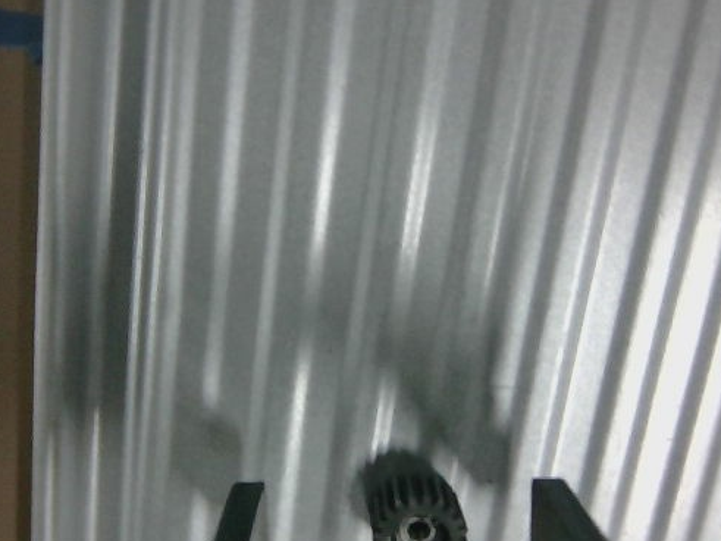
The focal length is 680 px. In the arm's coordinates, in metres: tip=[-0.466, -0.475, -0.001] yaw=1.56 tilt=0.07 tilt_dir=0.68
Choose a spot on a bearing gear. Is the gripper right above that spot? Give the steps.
Bearing gear: at (416, 532)
Spot straight below the gripper: (396, 513)
Error right in the picture ≈ 0.005 m
Error up in the picture ≈ -0.004 m
Picture right, in the arm's axes = (cos(yaw), sin(yaw)) = (cos(1.56), sin(1.56)) = (0.011, 1.000)
Picture up, in the arm's axes = (-sin(yaw), cos(yaw)) = (-1.000, 0.011)
Move = error right × picture right + error up × picture up = 0.005 × (0.011, 1.000) + (-0.004) × (-1.000, 0.011) = (0.004, 0.005) m
Target = tip + move = (-0.466, -0.475) + (0.004, 0.005) = (-0.462, -0.470) m
Length of the move = √(0.004² + 0.005²) = 0.006 m
Lined up (within 0.02 m)? 0.006 < 0.02, so yes
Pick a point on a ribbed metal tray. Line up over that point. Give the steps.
Ribbed metal tray: at (314, 210)
Spot straight below the gripper: (396, 513)
Error right in the picture ≈ -0.017 m
Error up in the picture ≈ 0.072 m
Picture right, in the arm's axes = (cos(yaw), sin(yaw)) = (cos(1.56), sin(1.56)) = (0.011, 1.000)
Picture up, in the arm's axes = (-sin(yaw), cos(yaw)) = (-1.000, 0.011)
Move = error right × picture right + error up × picture up = -0.017 × (0.011, 1.000) + 0.072 × (-1.000, 0.011) = (-0.072, -0.016) m
Target = tip + move = (-0.466, -0.475) + (-0.072, -0.016) = (-0.538, -0.491) m
Length of the move = √((-0.072)² + (-0.016)²) = 0.074 m
Lined up to begin with (within 0.02 m)? 0.074 ≥ 0.02, so no
